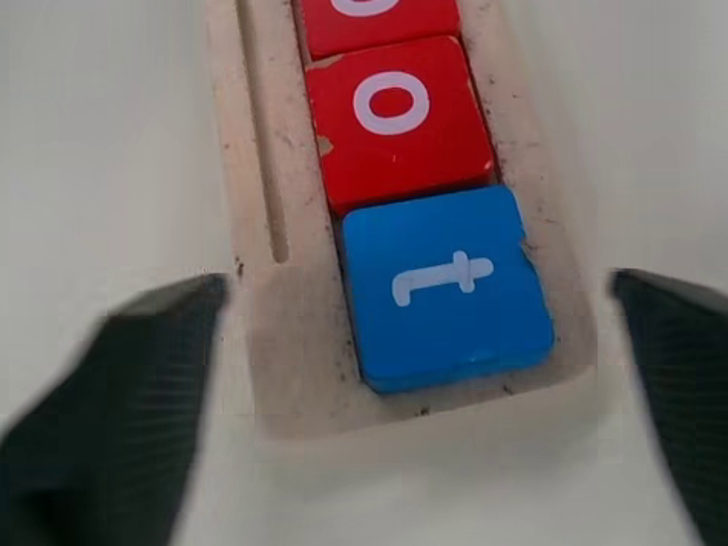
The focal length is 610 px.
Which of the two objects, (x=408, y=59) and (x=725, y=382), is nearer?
(x=725, y=382)

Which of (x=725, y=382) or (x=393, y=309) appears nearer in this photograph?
(x=725, y=382)

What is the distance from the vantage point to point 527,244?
113 mm

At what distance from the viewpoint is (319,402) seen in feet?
0.353

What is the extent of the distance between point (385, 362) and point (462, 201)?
32mm

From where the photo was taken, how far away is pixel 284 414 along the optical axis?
107 millimetres

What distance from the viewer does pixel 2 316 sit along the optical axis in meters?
0.130

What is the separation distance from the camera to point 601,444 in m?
0.111

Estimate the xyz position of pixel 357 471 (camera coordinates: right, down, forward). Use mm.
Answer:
(-1, 37, 113)

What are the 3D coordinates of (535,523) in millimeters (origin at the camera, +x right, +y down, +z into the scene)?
(31, 45, 110)

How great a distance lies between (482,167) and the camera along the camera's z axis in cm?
11.2

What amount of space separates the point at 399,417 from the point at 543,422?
1.12 inches

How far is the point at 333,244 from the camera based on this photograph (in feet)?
0.378

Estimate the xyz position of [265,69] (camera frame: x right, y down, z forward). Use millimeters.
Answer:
(-21, -43, 128)

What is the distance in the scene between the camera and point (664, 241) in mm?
117

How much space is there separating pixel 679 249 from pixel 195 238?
99 mm

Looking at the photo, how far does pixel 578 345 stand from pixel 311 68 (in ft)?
0.245

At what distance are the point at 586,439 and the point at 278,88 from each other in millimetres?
93

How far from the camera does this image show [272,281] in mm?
114
